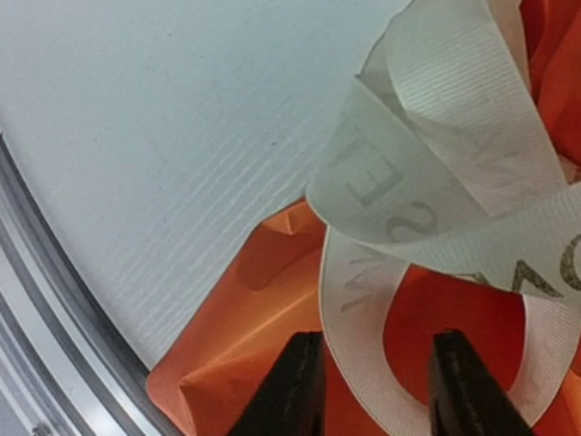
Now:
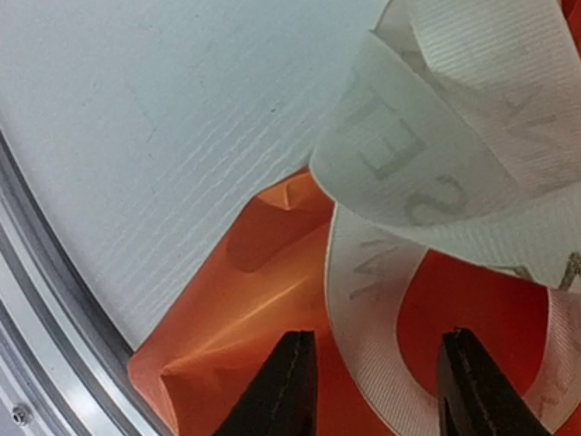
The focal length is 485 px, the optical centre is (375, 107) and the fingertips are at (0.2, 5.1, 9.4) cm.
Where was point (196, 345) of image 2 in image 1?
[211, 357]
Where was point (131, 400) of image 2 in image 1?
[149, 417]
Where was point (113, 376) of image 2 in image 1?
[131, 395]
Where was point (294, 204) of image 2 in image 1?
[296, 229]
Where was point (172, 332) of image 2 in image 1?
[188, 347]
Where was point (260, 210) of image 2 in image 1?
[266, 235]
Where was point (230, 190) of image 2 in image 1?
[236, 218]
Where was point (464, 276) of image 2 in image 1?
[451, 288]
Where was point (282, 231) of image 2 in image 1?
[285, 253]
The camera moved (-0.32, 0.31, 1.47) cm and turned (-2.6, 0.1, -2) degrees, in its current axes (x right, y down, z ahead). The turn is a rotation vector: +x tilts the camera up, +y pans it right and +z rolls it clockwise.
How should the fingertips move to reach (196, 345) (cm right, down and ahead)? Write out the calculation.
Same point in image 1: (211, 357)
Lens distortion: too large to triangulate
Depth ~ 10.4 cm
Right of the camera ~ -4.4 cm
Down from the camera ~ 5.8 cm
Offset = (right, down, depth) - fingertips = (-4.4, 5.8, 10.4) - (0.2, 5.1, 9.4) = (-4.6, 0.7, 1.0) cm
Between the fingers? maybe
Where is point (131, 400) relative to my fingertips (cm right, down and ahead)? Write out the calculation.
Same point in image 1: (149, 417)
Lens distortion: too large to triangulate
Depth ~ 16.2 cm
Right of the camera ~ -10.3 cm
Down from the camera ~ 12.4 cm
Offset = (right, down, depth) - fingertips = (-10.3, 12.4, 16.2) - (0.2, 5.1, 9.4) = (-10.5, 7.3, 6.8) cm
Between the fingers? no
